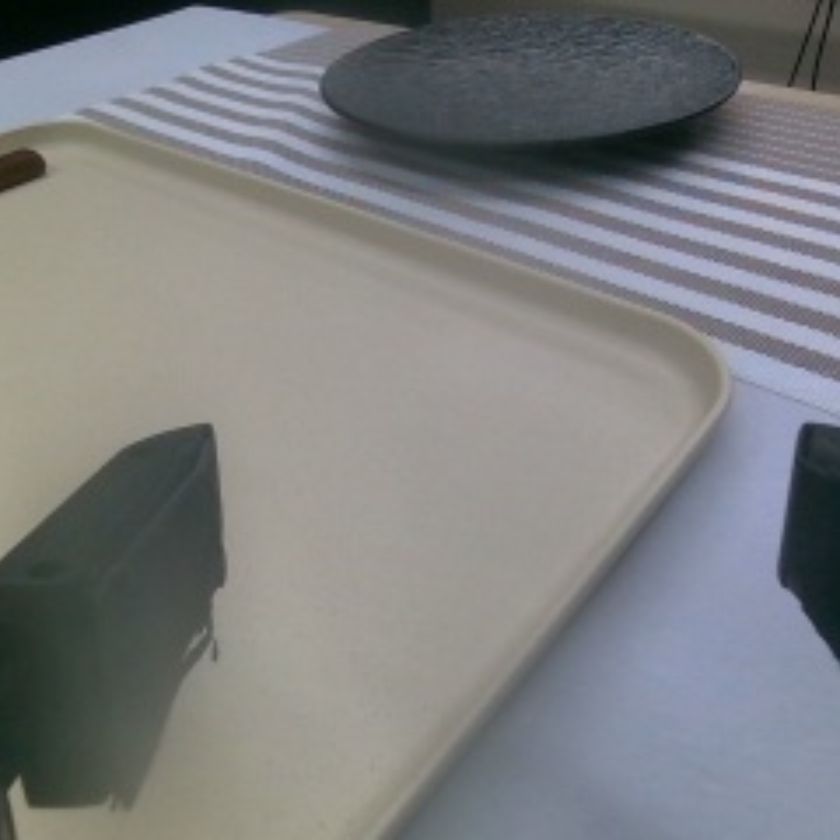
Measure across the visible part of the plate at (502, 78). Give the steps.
Physical span ≈ 20.2 cm
Edge pixels: (323, 80), (740, 80)
Span in the image = 740 − 323 = 417 px
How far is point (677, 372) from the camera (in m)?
0.215
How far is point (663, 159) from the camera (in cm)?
34.0
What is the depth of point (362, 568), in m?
0.170
